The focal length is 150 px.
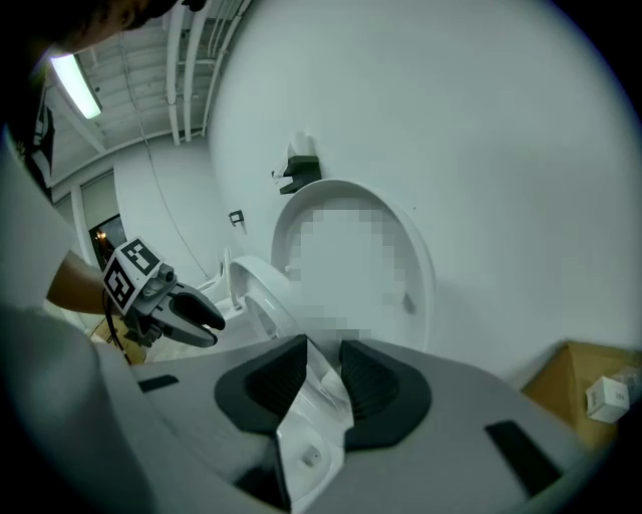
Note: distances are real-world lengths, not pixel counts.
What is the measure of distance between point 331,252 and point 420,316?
0.178 metres

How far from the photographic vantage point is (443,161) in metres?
0.220

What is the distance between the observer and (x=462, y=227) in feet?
0.799

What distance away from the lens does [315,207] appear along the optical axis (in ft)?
0.913

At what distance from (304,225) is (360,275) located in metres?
0.158

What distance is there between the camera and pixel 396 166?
11.64 inches

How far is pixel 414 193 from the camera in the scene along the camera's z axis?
0.964 ft

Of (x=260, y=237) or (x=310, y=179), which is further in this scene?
(x=260, y=237)

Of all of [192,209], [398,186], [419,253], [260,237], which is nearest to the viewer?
[419,253]

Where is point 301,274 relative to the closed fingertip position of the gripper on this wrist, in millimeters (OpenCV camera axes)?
(-44, -20, 250)

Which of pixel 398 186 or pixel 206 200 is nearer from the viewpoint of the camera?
pixel 398 186

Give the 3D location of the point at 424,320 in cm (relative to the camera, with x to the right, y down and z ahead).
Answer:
(13.0, 7.6, 16.4)

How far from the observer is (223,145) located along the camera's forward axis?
3.738ft

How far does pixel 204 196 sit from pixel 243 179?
160.2 centimetres

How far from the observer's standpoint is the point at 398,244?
7.26 inches

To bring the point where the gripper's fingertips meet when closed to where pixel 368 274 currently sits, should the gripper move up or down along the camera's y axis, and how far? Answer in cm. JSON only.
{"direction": "up", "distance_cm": 3.1}

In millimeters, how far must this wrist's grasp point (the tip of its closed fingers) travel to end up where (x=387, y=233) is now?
157

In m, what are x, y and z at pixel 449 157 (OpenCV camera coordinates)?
(0.247, -0.201, 0.208)

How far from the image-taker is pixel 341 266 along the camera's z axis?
0.267m

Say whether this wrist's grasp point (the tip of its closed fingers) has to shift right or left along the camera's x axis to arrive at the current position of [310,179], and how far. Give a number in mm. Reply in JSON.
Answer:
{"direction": "left", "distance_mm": 35}

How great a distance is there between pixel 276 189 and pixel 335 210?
596mm

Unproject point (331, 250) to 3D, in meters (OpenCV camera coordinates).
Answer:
(0.016, -0.019, 0.276)

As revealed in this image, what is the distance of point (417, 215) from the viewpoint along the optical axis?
31.1cm

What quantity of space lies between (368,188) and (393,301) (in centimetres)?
15.9

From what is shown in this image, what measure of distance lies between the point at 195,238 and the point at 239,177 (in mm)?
1588

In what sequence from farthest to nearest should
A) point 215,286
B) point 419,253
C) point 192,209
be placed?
point 192,209
point 215,286
point 419,253

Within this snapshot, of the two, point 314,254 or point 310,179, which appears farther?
point 310,179
